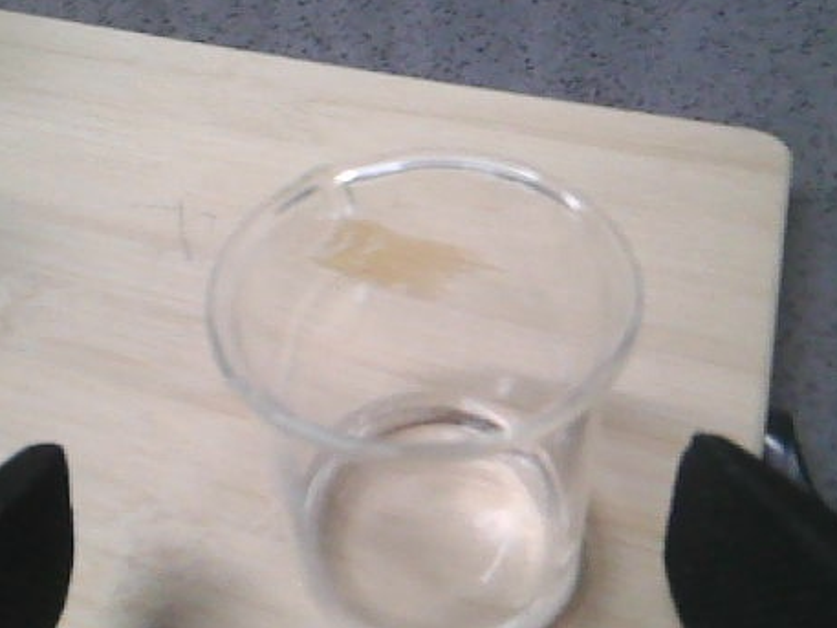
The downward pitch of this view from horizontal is 47°.
